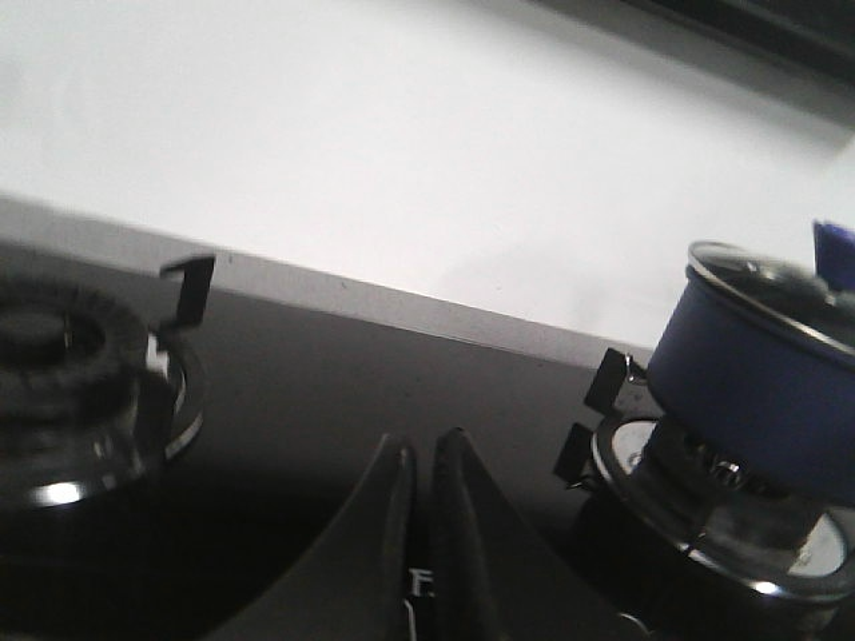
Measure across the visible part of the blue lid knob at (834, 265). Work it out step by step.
Physical size ≈ 3.9 cm
Opposite edges: (834, 225), (834, 289)
Apparent size = 289 − 225 = 64 px
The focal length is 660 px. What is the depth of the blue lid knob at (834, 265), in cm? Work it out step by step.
Depth = focal length × physical size / apparent size = 660 × 3.9 / 64 = 40.2 cm
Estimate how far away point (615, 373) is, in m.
0.48
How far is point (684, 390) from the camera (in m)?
0.39
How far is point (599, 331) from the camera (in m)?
0.69
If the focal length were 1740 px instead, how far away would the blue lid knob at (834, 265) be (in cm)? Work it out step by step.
Depth = focal length × physical size / apparent size = 1740 × 3.9 / 64 = 106.0 cm
